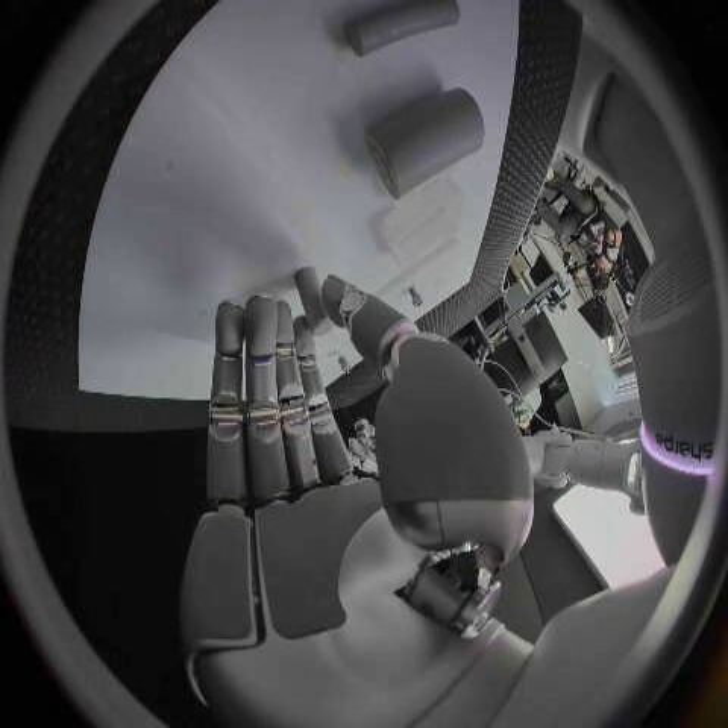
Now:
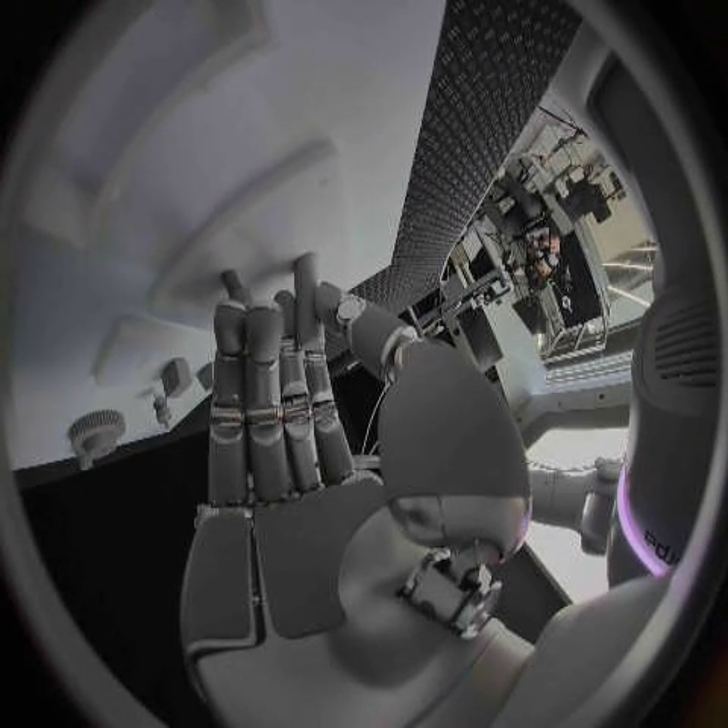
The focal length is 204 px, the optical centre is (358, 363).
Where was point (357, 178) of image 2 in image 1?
[460, 244]
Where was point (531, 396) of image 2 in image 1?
[603, 407]
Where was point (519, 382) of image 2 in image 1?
[589, 391]
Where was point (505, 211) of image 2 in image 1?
[561, 211]
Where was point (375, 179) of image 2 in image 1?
[467, 243]
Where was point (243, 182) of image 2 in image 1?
[427, 252]
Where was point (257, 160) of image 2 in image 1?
[433, 245]
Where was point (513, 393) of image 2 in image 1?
[584, 403]
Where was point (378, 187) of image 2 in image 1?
[467, 245]
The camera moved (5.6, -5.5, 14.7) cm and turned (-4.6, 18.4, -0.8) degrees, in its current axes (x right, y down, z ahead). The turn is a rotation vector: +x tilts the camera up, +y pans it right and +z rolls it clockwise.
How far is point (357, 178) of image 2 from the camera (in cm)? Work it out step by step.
Match in image 1: (460, 244)
Lens distortion: too large to triangulate
Depth ~ 9.6 cm
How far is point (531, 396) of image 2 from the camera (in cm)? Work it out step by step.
Match in image 1: (603, 407)
Lens distortion: too large to triangulate
Depth ~ 282.8 cm
